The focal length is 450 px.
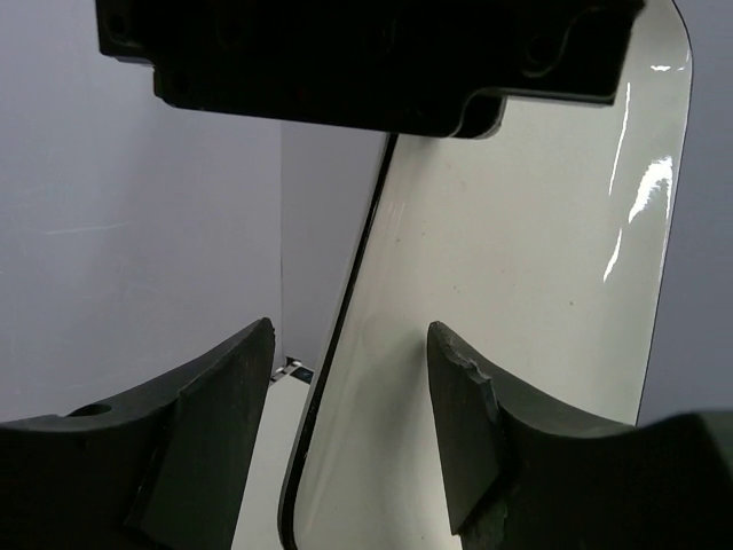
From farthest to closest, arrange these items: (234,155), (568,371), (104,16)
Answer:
(234,155) > (568,371) > (104,16)

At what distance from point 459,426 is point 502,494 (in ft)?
0.095

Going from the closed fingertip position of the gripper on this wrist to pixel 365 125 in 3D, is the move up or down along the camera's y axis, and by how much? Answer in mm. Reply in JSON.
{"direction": "up", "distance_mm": 40}

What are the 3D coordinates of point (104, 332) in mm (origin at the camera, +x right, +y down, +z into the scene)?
(-319, 62, 541)

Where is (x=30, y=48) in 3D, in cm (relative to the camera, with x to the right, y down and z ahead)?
(-30.8, -21.3, 40.6)

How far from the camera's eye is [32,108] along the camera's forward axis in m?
0.418

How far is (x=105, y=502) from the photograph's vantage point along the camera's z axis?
60 mm

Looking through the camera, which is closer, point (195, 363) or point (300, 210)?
point (195, 363)

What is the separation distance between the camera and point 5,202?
0.418 metres

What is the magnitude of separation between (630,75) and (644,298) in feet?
0.386

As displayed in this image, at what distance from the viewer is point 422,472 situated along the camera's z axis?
0.513 ft

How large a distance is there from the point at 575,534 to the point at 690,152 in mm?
565

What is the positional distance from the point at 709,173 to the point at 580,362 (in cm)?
42.7

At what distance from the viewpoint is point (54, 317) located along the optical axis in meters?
0.484

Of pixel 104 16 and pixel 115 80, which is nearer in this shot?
pixel 104 16

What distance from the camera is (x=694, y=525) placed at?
3.4cm

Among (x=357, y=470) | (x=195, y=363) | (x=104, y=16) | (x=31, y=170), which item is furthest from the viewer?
(x=31, y=170)

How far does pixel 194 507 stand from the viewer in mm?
85

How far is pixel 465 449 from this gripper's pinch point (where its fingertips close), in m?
0.065

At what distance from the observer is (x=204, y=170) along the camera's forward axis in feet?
1.986

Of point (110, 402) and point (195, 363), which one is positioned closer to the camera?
point (110, 402)

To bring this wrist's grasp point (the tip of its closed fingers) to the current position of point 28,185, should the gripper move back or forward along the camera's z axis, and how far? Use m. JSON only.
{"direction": "forward", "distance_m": 0.281}

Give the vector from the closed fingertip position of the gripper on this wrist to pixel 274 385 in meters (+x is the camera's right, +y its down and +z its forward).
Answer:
(-0.154, 0.163, 0.626)

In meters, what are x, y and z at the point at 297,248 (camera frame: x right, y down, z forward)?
(-0.121, -0.058, 0.778)

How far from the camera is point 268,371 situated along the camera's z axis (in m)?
0.146

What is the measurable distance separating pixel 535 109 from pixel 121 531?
21.3 centimetres

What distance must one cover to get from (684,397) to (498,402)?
615 millimetres
